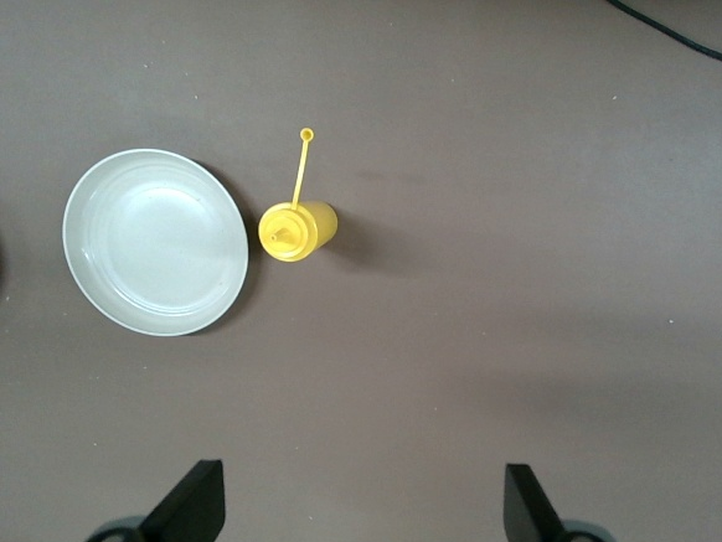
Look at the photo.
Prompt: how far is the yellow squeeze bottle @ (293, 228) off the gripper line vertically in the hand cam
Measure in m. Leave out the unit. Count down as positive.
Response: -0.090

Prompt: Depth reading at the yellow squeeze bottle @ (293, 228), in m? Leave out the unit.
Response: 0.372

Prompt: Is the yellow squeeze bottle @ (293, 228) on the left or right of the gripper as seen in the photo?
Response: left

